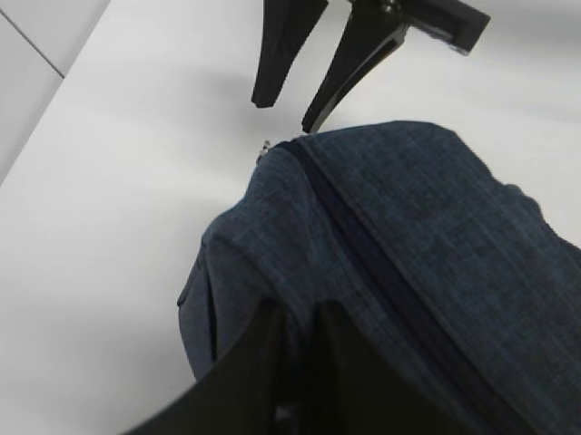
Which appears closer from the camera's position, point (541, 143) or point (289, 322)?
point (289, 322)

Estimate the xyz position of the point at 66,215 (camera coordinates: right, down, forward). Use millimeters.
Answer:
(-184, 10, 370)

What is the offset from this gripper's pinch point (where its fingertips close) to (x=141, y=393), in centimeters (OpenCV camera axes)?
(-10.3, 9.3, 18.3)

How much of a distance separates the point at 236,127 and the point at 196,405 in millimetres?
322

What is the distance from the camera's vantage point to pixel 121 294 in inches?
13.19

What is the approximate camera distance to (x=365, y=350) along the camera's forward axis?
0.090 metres

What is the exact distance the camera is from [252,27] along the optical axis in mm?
411

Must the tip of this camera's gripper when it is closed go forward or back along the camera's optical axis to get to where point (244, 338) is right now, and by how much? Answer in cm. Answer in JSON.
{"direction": "back", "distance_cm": 2.7}

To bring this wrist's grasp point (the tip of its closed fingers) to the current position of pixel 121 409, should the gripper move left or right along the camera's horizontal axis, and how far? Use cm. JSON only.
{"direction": "left", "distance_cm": 11.6}

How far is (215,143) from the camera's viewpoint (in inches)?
14.66

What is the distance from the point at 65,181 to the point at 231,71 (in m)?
0.171

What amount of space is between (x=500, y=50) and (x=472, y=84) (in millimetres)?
40

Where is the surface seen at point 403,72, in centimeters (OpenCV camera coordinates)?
(9.5, -11.0, 37.7)

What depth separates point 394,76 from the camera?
1.237 feet

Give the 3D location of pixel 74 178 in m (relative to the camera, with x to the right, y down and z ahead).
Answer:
(-0.183, -0.020, 0.382)

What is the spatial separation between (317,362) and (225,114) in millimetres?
303

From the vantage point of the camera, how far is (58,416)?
0.308 m

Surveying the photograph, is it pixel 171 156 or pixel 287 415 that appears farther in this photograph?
pixel 171 156

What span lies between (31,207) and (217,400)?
14.62 inches

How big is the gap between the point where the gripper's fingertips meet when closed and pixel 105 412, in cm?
24.5

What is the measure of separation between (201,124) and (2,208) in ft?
0.603

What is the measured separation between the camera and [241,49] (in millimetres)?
404

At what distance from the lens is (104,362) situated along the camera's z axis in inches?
12.48

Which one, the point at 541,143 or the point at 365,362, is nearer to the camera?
the point at 365,362

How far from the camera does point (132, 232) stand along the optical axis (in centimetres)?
35.4
